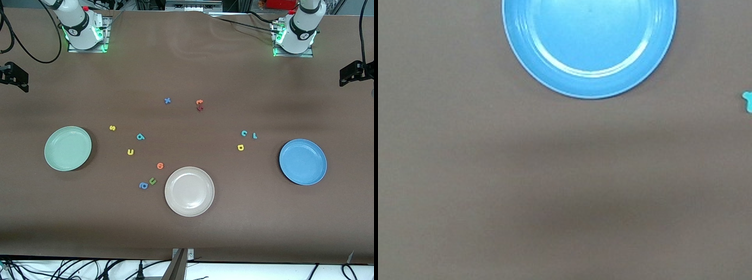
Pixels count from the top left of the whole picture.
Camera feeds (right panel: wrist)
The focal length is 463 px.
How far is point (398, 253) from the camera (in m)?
0.631
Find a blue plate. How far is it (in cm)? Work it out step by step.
Location: (589, 6)
Edges: (502, 7), (676, 7)
Apparent size = 676 − 502 = 174 px
Physical size ≈ 19.8 cm
Depth = focal length × physical size / apparent size = 463 × 19.8 / 174 = 52.7 cm
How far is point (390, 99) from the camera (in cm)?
57.4
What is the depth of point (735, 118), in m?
0.581
